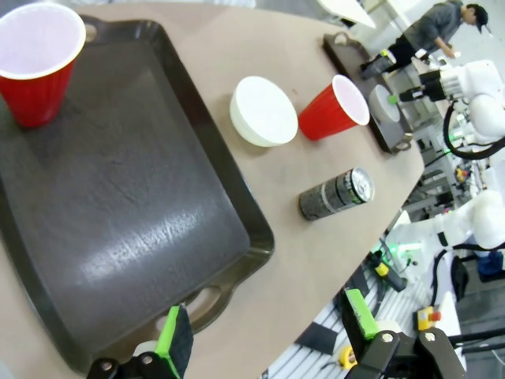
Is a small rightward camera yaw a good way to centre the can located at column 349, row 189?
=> yes
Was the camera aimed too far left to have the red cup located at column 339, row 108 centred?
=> yes
